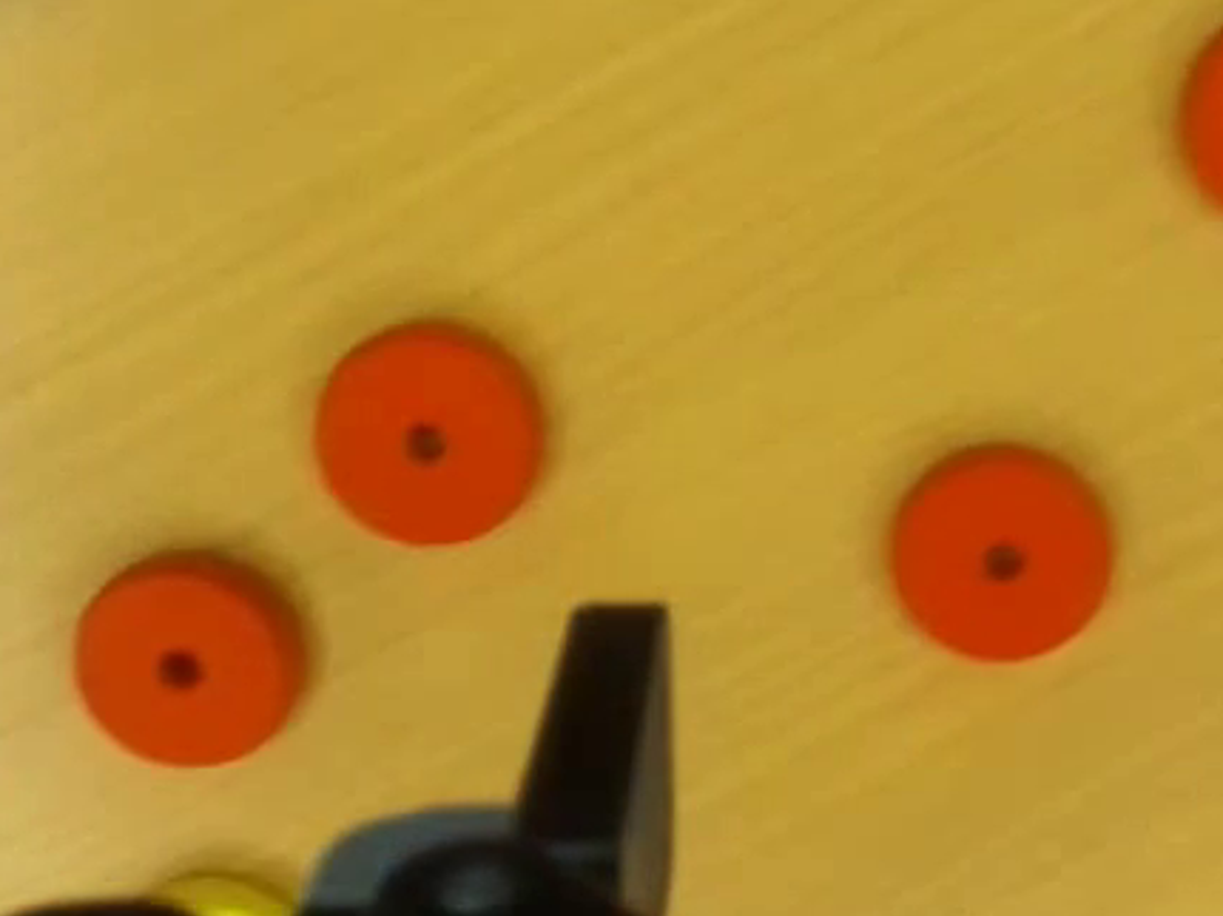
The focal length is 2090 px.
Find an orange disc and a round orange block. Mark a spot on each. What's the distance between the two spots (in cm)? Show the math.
Orange disc: at (1005, 527), depth ~ 34.7 cm
Round orange block: at (183, 632), depth ~ 34.8 cm
Offset in the image plane ~ 13.8 cm
Depth offset = 34.8 - 34.7 = 0.1 cm
Straight-line distance = sqrt(offset in the image plane**2 + depth offset**2) = sqrt(13.8**2 + 0.1**2) = 13.8 cm
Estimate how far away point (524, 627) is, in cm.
36.1
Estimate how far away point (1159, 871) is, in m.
0.375
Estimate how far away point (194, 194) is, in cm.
34.1
